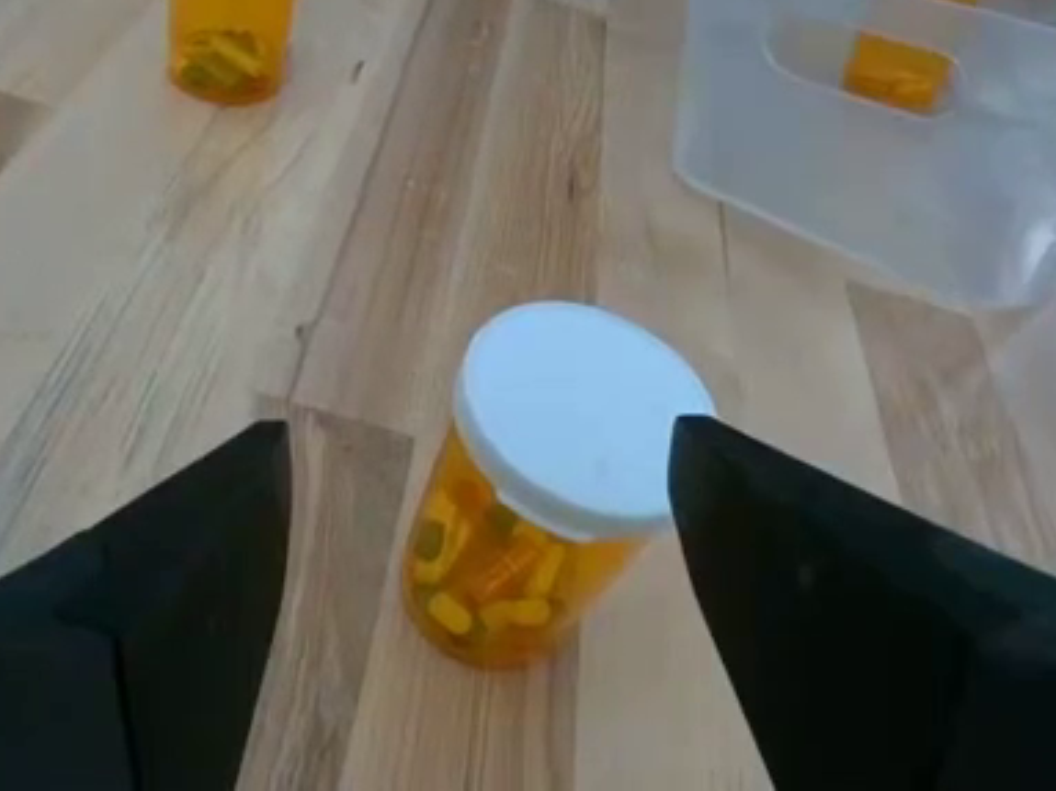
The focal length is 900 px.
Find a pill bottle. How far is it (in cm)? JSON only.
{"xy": [547, 502], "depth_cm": 14.2}
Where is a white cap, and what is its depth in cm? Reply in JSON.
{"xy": [577, 389], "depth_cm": 15.5}
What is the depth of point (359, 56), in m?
0.343
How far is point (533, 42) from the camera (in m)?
0.379
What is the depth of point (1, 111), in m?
0.276
